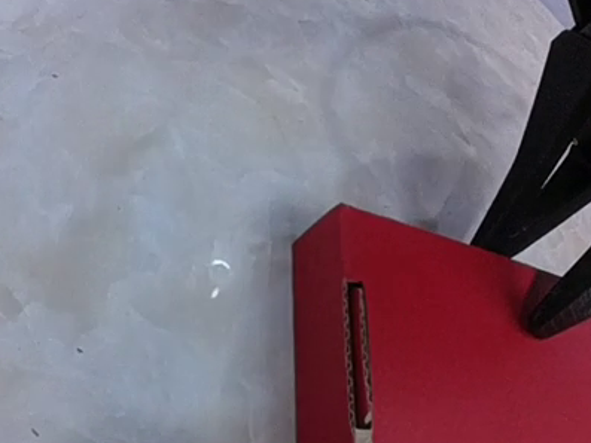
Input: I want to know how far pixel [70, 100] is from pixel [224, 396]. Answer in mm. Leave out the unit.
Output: 94
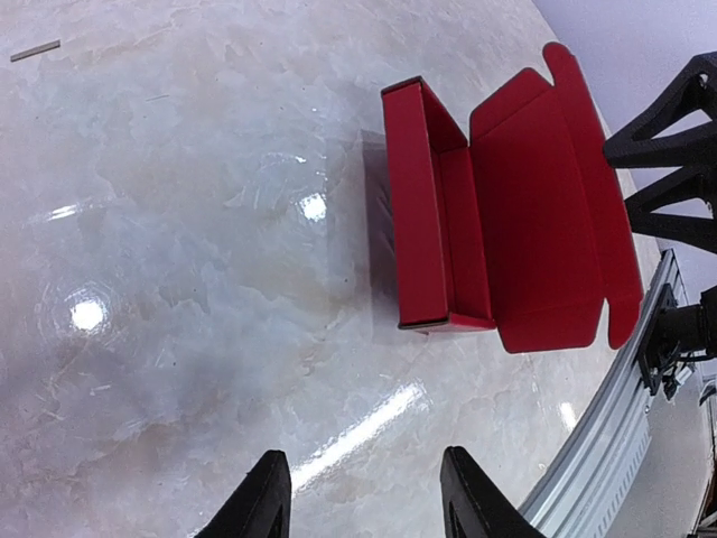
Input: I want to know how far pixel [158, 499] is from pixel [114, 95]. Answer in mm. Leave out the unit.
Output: 193
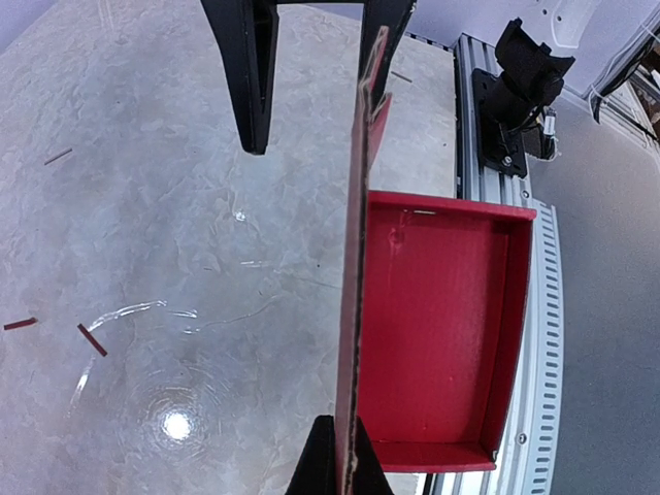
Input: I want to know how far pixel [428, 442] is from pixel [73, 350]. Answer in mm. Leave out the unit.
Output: 272
